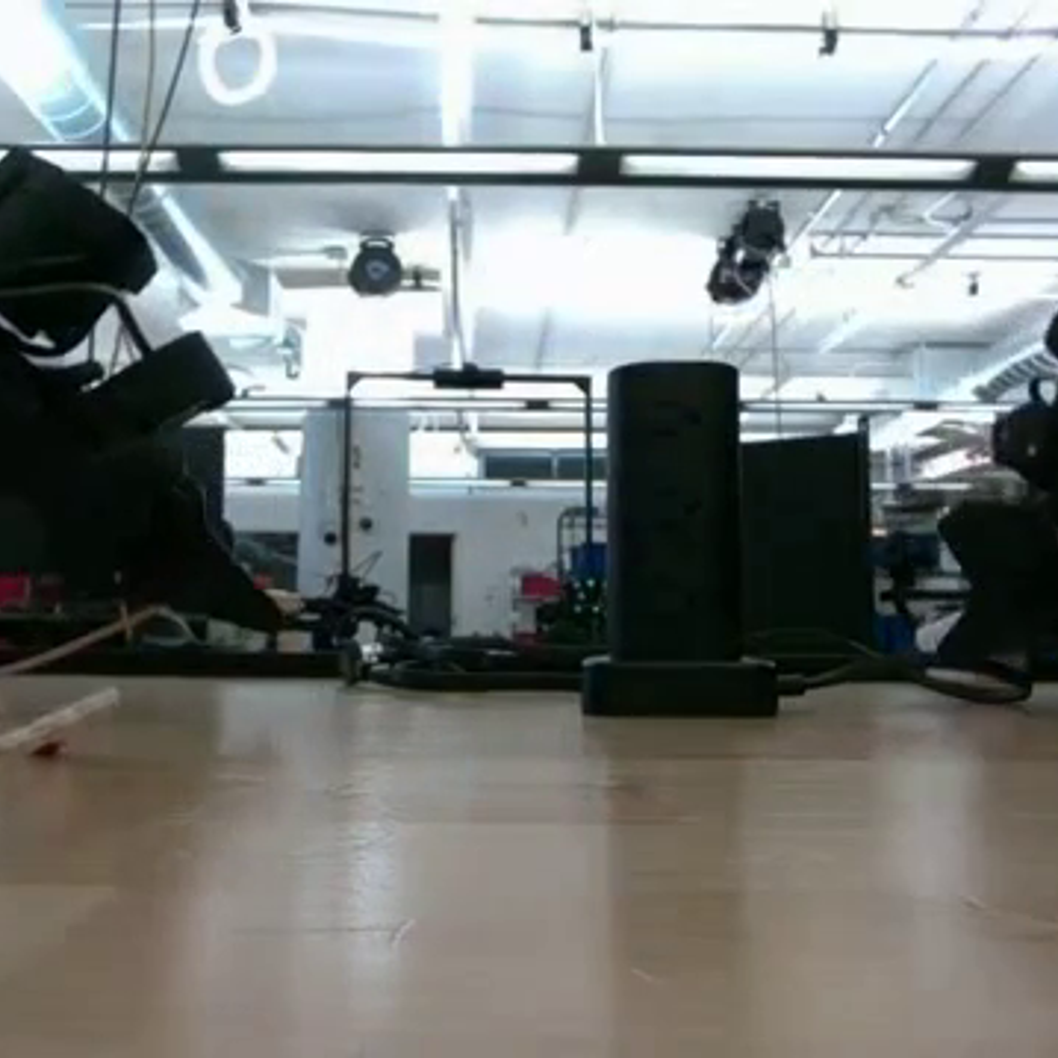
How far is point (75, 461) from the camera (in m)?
0.413
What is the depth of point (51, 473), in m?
0.411
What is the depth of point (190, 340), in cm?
43.0
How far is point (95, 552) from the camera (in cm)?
35.5
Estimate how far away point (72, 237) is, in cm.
41.7
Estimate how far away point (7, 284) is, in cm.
40.7
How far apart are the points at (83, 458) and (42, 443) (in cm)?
1.7
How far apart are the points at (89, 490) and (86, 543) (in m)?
0.020
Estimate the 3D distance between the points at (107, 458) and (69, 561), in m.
0.041
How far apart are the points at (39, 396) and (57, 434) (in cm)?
1.8
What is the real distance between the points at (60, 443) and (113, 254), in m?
0.090
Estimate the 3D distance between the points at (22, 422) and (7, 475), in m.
0.024
